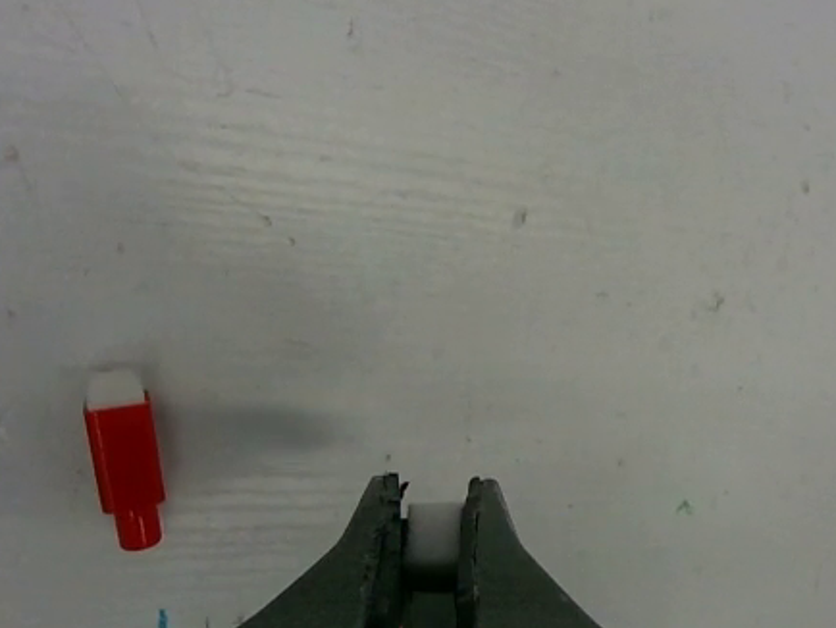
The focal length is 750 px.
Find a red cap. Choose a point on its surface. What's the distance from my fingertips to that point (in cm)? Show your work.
Where the fingertips would meet: at (453, 492), depth: about 14.8 cm
Red cap: at (130, 492), depth: about 16.1 cm
Ahead = object depth - fingertip depth = 16.1 - 14.8 = 1.3 cm
Right of the fingertips: about -7.1 cm
Down from the fingertips: about 0.2 cm
Total distance = sqrt(ahead^2 + right^2 + down^2) = sqrt(1.3^2 + (-7.1)^2 + 0.2^2) = 7.2 cm
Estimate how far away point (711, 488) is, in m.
0.252
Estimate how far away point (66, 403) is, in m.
0.162
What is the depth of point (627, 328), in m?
0.222
